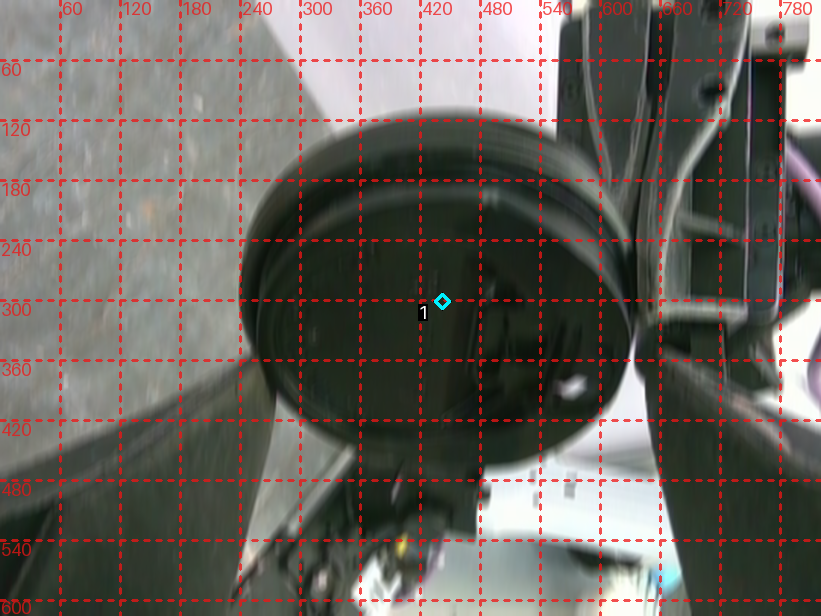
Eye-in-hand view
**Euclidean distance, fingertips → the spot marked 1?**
Distance is 2.9 centimeters.

